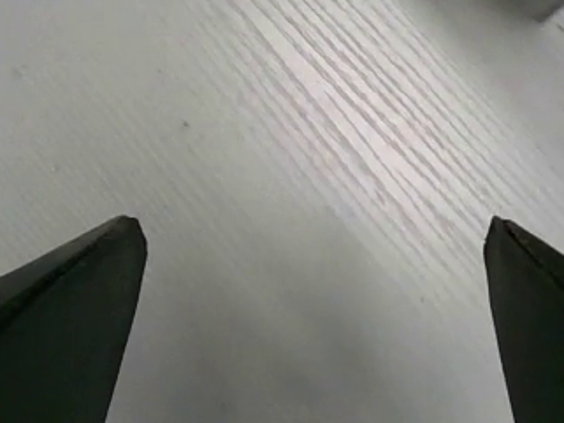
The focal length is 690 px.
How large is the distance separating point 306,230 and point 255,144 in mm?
40

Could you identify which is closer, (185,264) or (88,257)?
(88,257)

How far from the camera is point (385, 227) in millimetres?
276

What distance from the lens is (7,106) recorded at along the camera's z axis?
283 millimetres

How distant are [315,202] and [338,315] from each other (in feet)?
0.15

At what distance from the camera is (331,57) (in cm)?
27.6

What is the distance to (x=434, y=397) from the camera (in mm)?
276

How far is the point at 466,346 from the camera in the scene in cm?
27.5

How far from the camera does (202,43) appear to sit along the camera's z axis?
0.28 m

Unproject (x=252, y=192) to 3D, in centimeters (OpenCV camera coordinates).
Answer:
(-1.2, -0.8, 27.8)

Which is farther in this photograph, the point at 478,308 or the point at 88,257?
the point at 478,308

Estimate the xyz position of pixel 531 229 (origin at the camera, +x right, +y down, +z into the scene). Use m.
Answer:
(0.101, 0.007, 0.273)

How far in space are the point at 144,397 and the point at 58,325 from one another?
0.18 meters

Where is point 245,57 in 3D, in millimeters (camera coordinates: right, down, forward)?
(-15, -63, 278)

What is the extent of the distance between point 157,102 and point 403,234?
0.368ft

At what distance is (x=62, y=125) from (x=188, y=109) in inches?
2.00

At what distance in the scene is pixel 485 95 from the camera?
10.74 inches

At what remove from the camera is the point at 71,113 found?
0.28 m

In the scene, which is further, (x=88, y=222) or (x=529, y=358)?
(x=88, y=222)

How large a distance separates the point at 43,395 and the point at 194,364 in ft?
0.58

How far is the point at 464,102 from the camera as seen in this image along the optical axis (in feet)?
0.90
